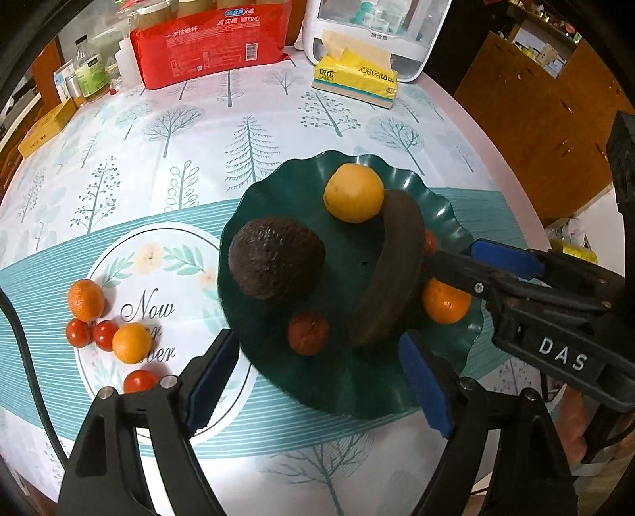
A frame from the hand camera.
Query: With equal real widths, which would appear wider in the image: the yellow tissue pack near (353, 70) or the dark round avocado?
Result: the dark round avocado
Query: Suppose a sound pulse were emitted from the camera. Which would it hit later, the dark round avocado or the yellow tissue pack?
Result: the yellow tissue pack
